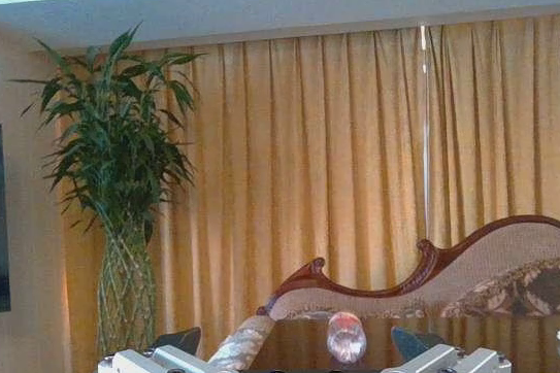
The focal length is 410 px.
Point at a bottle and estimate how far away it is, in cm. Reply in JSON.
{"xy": [348, 341], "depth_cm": 66.0}
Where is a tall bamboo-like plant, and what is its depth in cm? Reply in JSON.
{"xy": [121, 159], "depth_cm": 202.9}
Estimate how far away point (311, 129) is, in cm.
269.1
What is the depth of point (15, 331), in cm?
239.1
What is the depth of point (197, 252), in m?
2.754
